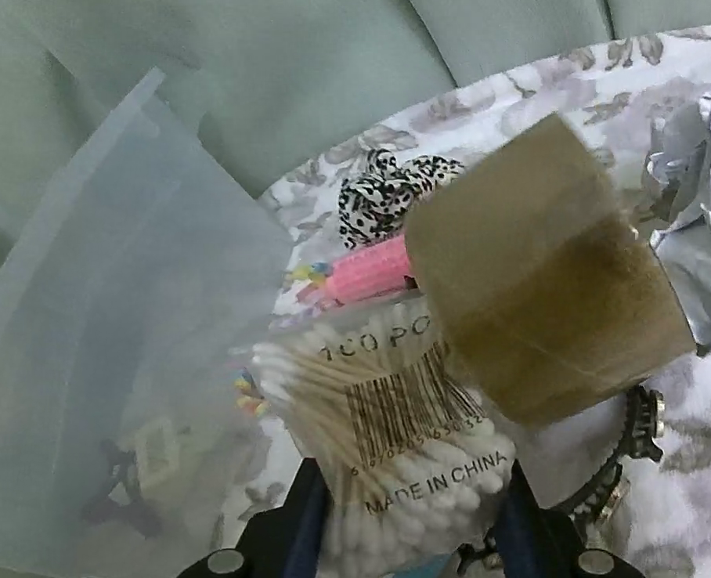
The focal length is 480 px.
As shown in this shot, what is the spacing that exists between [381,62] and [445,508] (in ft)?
0.98

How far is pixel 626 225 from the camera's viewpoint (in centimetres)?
9.4

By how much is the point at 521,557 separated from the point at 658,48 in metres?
0.30

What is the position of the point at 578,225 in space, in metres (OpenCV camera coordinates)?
(0.049, -0.015, 0.099)

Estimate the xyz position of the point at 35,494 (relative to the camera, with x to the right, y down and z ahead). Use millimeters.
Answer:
(-144, 84, 165)

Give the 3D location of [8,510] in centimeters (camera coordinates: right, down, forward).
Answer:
(-15.2, 8.7, 15.1)

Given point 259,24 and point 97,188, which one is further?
point 259,24

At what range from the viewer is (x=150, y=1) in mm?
259

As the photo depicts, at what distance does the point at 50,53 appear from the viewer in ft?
1.07

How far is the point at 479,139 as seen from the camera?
0.29 meters

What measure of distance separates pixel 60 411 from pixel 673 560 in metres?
0.25

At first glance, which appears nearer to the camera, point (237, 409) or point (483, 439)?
point (483, 439)

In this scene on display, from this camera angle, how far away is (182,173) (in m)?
0.27

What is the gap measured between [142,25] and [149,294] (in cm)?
19.5

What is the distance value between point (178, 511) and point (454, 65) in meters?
0.32

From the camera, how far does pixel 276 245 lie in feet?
1.11

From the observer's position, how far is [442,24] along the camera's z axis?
10.43 inches

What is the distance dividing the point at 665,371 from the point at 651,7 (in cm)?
23.3

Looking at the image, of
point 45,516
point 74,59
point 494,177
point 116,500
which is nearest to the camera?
point 494,177

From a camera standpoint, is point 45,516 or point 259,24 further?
point 259,24

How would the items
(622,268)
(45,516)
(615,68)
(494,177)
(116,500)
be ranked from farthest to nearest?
(615,68)
(116,500)
(45,516)
(494,177)
(622,268)

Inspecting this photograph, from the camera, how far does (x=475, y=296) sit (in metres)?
0.10

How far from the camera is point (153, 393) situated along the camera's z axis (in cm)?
23.6
